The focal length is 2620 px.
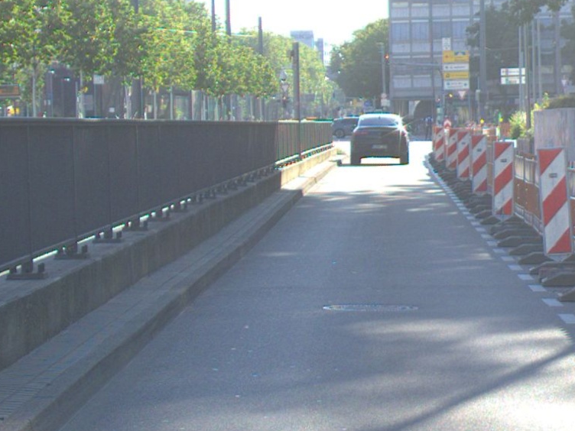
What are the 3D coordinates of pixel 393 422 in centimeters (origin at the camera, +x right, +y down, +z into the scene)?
(55, 106, 1352)

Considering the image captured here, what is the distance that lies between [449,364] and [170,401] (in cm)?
269

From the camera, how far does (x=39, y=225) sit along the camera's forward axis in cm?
1627

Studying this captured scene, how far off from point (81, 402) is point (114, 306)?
209 inches

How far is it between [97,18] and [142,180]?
55.3 meters

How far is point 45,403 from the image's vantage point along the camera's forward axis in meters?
13.0

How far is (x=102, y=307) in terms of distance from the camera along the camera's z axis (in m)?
18.0

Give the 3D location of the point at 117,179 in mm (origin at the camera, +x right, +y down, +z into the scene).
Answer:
(-1333, -287, 20656)

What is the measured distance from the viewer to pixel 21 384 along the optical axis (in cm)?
1392

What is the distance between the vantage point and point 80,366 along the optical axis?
15.0 m

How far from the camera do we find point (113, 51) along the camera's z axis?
77.7 metres

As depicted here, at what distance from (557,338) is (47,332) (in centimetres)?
480

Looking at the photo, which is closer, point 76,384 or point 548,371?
point 76,384

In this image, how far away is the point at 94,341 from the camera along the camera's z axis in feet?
54.8

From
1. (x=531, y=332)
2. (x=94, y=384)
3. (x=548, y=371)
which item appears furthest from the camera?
(x=531, y=332)

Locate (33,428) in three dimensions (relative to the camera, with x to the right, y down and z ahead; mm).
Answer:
(-1158, 964, 12036)

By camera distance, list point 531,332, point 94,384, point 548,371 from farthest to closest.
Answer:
1. point 531,332
2. point 548,371
3. point 94,384

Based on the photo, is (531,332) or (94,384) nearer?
(94,384)

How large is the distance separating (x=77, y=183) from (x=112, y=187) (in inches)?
96.5

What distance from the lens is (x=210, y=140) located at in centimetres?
3083

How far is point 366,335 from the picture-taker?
1873 cm

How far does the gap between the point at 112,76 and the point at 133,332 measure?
200 feet
